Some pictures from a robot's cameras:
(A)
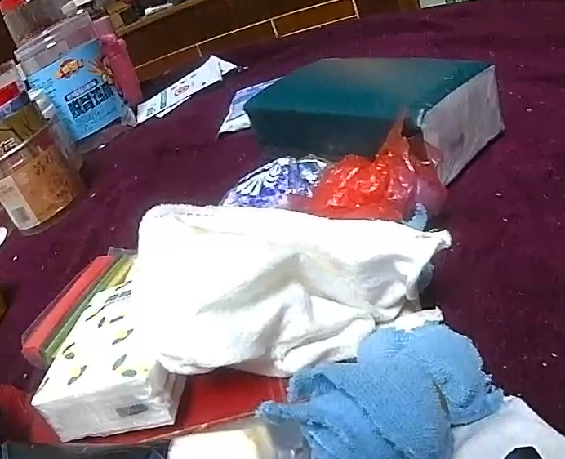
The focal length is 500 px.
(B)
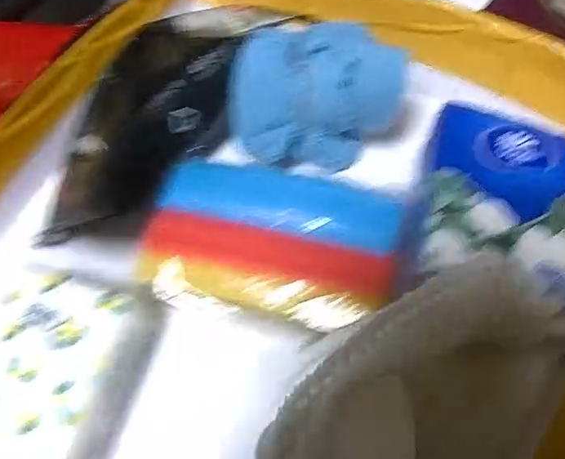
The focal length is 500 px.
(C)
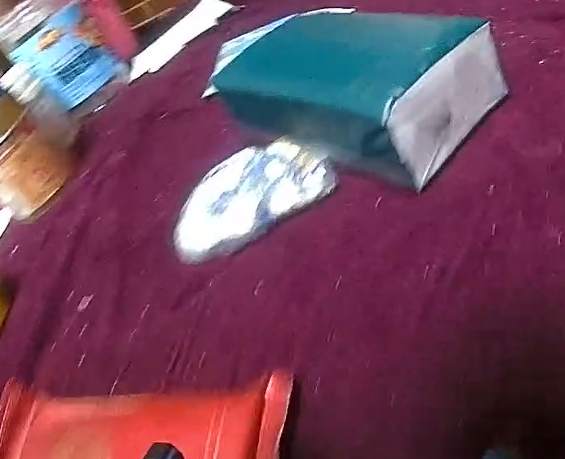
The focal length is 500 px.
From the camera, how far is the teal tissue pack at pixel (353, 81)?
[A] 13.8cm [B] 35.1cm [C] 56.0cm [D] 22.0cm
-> [D] 22.0cm
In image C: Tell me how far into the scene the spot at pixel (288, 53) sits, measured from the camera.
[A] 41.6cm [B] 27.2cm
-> [B] 27.2cm
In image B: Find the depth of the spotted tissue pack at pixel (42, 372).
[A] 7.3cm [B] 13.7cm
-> [B] 13.7cm
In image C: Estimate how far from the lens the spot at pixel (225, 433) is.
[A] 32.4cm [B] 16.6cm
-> [B] 16.6cm
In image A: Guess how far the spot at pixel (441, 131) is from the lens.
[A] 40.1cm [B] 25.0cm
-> [B] 25.0cm
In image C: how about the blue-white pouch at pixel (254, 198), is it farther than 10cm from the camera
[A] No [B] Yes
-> [B] Yes
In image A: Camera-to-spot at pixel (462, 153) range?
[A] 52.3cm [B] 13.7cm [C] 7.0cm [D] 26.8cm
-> [D] 26.8cm
